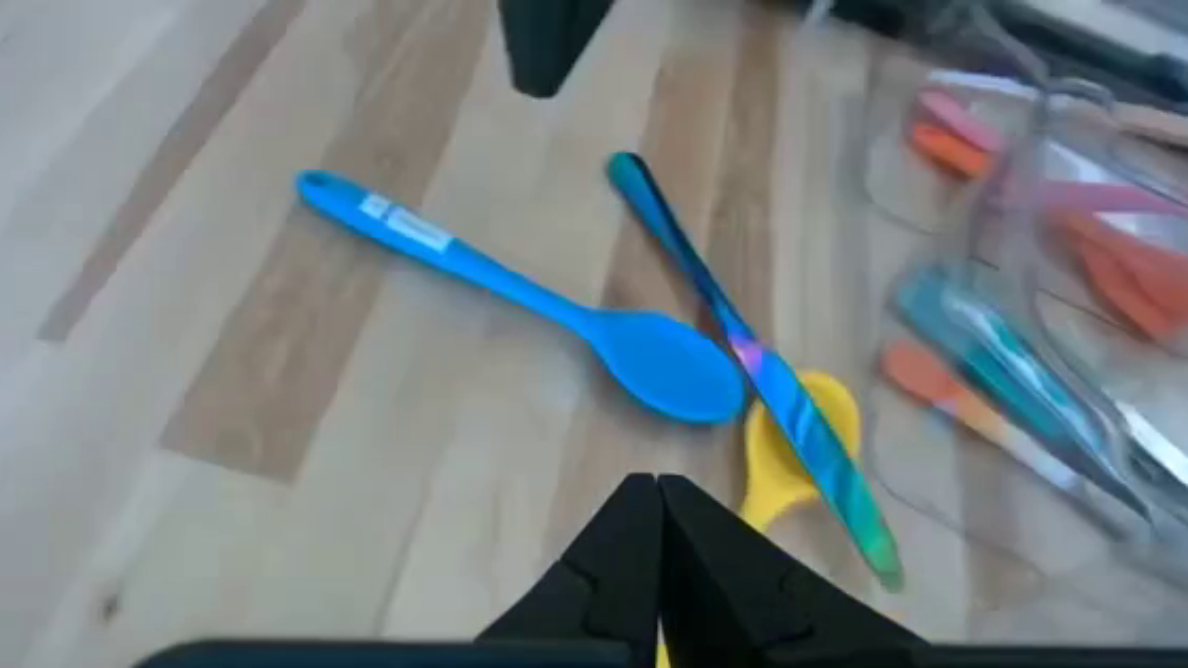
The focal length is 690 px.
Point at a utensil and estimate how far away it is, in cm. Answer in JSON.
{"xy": [811, 435], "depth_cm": 27.5}
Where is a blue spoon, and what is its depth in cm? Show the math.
Location: (673, 370)
Edges: (297, 181), (741, 403)
Size in pixels = √((741 - 297)² + (403 - 181)²) = 496 px
True size ≈ 20.1 cm
Distance from the camera = focal length · true size / size in pixels = 690 · 20.1 / 496 = 28.0 cm
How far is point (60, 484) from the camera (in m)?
0.215
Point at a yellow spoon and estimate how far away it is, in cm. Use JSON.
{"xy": [777, 478], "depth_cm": 27.1}
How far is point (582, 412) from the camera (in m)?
0.274
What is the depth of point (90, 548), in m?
0.209
